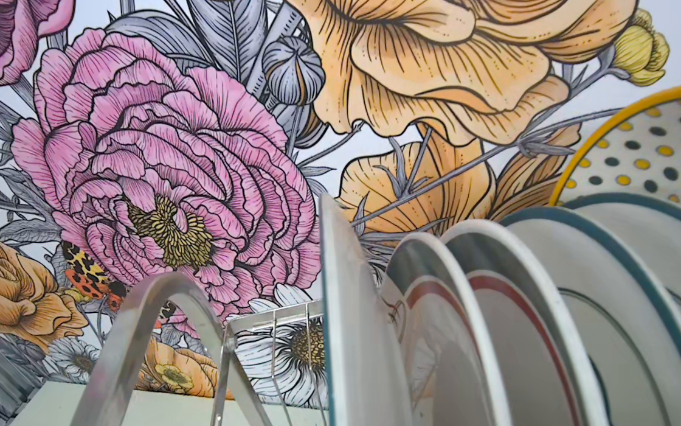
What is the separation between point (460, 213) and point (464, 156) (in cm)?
5.3

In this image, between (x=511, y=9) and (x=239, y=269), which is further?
(x=239, y=269)

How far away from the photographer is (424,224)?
0.399 metres

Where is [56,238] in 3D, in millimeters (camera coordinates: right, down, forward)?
(-358, 34, 522)

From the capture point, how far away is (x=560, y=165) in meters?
0.344

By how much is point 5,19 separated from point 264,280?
320mm

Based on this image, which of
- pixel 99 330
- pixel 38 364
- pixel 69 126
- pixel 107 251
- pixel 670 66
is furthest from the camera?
pixel 38 364

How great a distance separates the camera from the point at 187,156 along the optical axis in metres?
0.420

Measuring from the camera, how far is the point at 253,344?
547 millimetres

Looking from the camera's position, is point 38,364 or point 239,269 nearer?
point 239,269

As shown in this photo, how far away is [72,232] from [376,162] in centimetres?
38.9

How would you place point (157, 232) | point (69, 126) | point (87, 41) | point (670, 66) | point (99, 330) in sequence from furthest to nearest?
point (99, 330), point (157, 232), point (69, 126), point (87, 41), point (670, 66)

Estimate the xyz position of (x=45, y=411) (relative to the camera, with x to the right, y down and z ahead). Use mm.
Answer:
(-514, 324, 675)

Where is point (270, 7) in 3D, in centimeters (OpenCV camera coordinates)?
(-5.3, -14.1, 33.8)

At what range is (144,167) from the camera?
437 millimetres

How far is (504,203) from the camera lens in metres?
0.371

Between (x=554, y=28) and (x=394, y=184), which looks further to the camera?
(x=394, y=184)

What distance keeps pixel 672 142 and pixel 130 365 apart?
20.5 cm

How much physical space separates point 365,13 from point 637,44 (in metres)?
0.188

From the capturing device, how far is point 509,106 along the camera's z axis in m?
0.333

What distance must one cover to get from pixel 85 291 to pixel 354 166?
43.2 cm

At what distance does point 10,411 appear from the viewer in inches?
28.63

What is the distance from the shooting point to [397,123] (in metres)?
0.358
